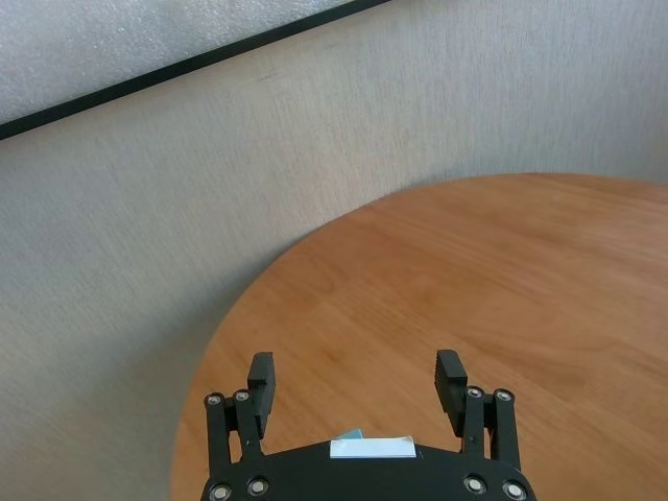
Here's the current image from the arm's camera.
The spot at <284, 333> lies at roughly 16.7 in from the camera.
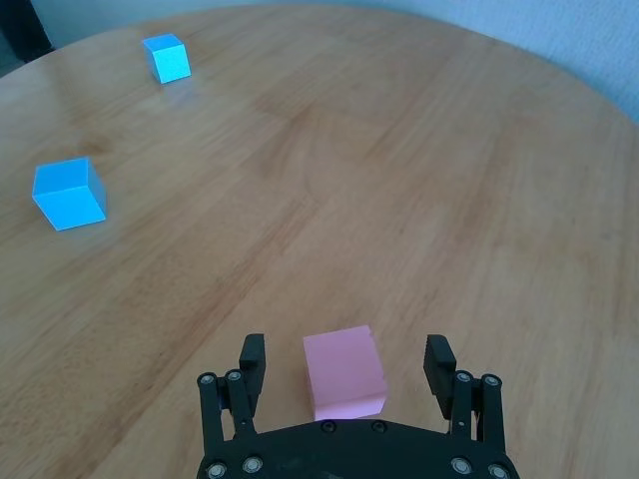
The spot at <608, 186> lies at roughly 11.2 in from the camera.
